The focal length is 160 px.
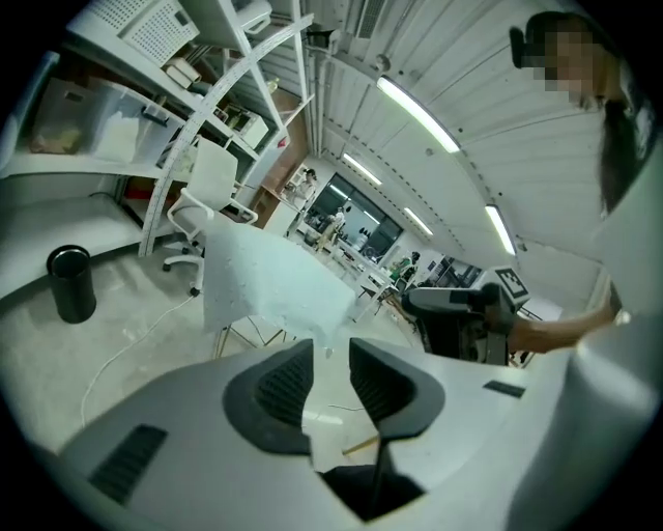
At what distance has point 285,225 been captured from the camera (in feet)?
9.296

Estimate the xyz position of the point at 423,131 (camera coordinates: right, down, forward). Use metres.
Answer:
(1.361, -1.993, 1.728)

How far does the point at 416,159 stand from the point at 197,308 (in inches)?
146.46

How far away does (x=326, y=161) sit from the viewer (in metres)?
4.604

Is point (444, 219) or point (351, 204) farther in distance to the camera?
point (351, 204)

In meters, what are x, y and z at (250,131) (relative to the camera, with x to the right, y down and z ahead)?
(-0.716, -1.149, 1.017)

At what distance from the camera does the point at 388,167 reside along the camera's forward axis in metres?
3.314

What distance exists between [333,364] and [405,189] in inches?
158.41

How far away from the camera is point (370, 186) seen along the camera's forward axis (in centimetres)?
479.1

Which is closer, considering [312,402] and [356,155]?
[312,402]

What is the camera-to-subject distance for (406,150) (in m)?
2.410

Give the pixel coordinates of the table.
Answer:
(271, 282)

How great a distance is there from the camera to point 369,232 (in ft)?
16.902

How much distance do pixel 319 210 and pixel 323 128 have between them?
249.5 centimetres

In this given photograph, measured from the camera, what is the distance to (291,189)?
297.7cm

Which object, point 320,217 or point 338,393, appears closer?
point 338,393

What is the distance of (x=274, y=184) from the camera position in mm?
3928

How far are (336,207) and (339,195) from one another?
426mm
